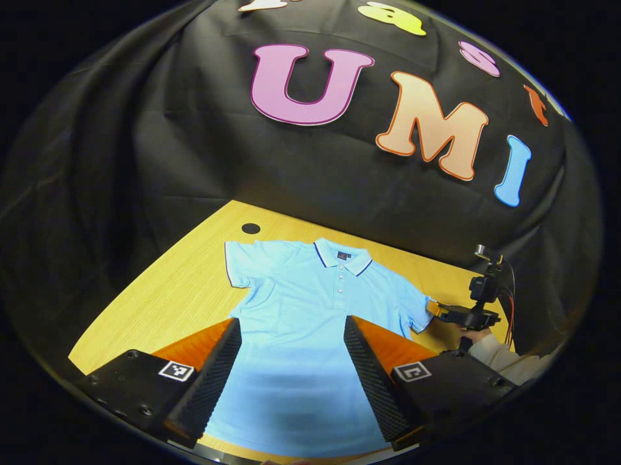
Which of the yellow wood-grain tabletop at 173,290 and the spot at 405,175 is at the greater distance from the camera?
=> spot at 405,175
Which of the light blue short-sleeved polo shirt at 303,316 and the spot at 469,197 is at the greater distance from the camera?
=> spot at 469,197
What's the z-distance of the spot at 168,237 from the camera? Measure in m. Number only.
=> 0.690
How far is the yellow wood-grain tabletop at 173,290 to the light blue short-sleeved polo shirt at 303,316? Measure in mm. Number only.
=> 251
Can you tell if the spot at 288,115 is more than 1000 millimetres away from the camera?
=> no
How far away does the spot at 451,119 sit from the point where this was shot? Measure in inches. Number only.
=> 15.1
